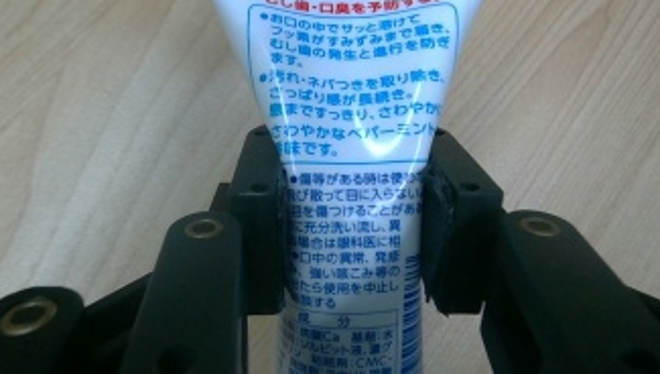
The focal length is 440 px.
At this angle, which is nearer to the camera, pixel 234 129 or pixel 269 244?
pixel 269 244

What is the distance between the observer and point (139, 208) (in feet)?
0.460

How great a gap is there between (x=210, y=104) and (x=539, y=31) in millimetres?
117

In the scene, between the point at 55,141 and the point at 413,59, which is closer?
the point at 413,59

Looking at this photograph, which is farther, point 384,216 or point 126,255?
point 126,255

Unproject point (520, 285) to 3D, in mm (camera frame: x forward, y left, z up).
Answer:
(67, -28, -15)

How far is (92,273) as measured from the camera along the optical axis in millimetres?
137

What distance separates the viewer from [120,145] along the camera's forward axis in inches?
5.57

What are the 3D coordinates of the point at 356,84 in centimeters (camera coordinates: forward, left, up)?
(8.6, -0.5, 2.0)

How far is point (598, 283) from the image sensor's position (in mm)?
64

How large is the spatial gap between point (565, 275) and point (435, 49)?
0.047m

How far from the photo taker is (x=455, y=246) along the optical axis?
0.083 metres

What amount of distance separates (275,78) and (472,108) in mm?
87

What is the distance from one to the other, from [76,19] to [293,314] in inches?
4.98

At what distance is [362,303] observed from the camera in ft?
0.302

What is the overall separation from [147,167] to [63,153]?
2.8 centimetres

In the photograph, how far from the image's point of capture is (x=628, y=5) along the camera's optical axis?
0.157 meters

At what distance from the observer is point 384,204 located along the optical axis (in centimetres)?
8.9

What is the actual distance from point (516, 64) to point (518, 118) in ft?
0.064

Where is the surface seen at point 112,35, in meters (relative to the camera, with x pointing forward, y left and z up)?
(0.145, 0.074, 0.052)

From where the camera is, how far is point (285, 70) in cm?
8.6
